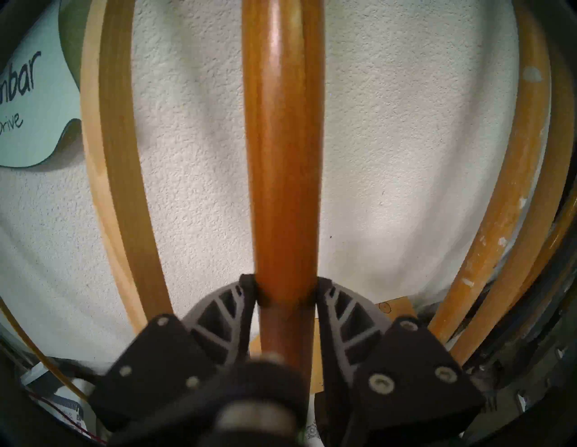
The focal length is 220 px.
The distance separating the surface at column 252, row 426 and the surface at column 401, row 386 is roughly 0.039 meters.
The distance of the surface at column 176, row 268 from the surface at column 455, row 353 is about 0.403 meters.
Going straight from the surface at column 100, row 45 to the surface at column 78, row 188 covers 0.162 meters.
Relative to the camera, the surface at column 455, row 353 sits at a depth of 0.263 meters.
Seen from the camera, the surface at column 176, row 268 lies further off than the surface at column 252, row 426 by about 0.233 meters.
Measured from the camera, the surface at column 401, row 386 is 0.050 meters away.
